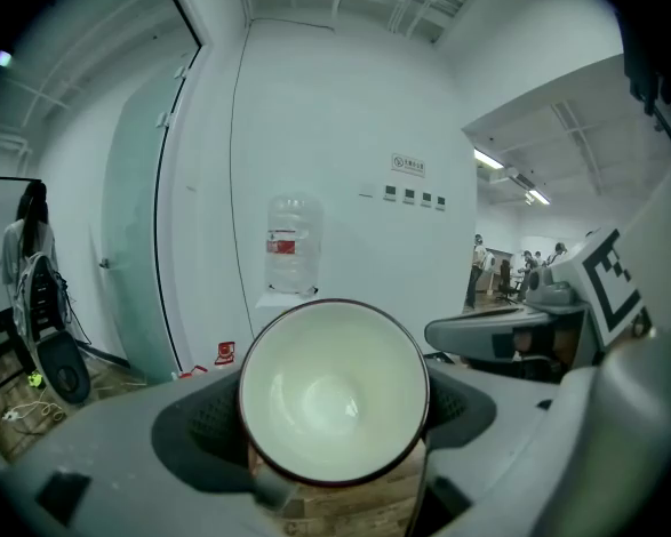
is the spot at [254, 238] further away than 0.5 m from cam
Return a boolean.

true

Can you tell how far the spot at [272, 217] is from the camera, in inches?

The spot at [272, 217] sits about 28.2 in away.

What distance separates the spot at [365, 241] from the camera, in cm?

Around 103.2 cm.

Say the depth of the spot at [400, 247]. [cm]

It's about 108.0 cm away.

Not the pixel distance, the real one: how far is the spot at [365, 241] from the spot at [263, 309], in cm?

They're about 68.3 cm apart.

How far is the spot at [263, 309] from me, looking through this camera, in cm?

71.1 cm or so.

